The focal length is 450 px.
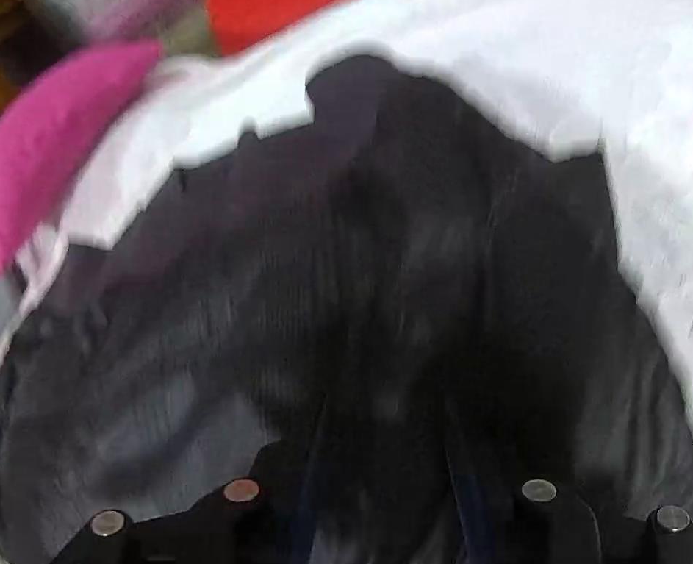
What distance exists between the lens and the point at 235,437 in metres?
0.143

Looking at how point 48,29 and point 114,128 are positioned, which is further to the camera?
point 48,29

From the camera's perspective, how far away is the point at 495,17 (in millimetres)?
319

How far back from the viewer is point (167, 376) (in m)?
0.171

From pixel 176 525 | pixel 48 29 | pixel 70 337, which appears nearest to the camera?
pixel 176 525

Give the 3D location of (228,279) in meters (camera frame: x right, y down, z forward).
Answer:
(-0.049, -0.001, 0.185)

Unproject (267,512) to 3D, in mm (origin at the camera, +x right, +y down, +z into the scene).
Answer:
(-15, 41, 73)

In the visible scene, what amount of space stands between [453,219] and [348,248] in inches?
1.60

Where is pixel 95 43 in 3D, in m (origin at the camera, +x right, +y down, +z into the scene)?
(-0.592, -0.547, 0.821)

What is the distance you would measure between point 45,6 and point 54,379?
96.5cm

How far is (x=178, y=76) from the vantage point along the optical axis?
0.588 metres

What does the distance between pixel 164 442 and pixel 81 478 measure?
62mm

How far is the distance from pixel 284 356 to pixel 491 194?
9.3 centimetres

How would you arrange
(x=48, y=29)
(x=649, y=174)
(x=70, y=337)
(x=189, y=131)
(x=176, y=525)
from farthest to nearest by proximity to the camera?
1. (x=48, y=29)
2. (x=189, y=131)
3. (x=70, y=337)
4. (x=649, y=174)
5. (x=176, y=525)

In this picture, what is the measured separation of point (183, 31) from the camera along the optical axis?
838 millimetres

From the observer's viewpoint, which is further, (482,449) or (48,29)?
(48,29)

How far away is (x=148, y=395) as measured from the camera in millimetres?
169

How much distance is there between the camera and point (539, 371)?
0.111 meters

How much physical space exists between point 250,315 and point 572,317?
113 mm

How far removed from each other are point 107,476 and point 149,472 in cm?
3.0

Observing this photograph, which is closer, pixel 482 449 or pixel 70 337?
pixel 482 449

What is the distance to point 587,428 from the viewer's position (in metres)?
0.101

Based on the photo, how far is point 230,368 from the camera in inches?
6.26
